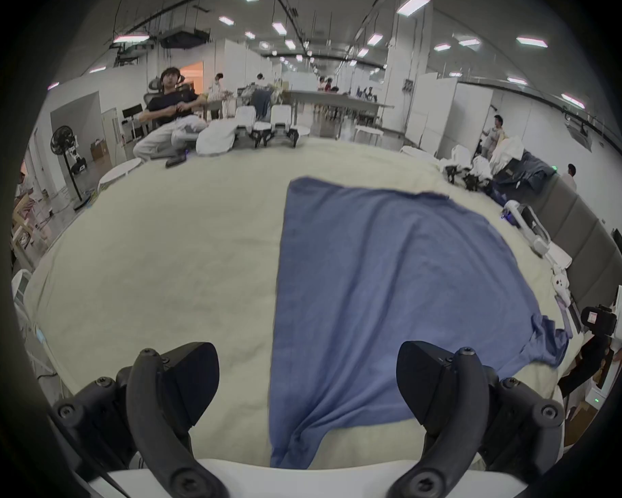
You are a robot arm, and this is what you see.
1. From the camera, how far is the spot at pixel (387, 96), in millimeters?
4115 millimeters.
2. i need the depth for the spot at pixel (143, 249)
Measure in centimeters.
26.1 centimeters.
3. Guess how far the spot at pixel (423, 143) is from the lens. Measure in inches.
133.0 inches.
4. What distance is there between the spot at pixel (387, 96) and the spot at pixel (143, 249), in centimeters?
635.5 centimeters.
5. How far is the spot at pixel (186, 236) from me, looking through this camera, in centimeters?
29.5 centimeters.
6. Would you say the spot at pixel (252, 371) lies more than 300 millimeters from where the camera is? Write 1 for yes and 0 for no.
0
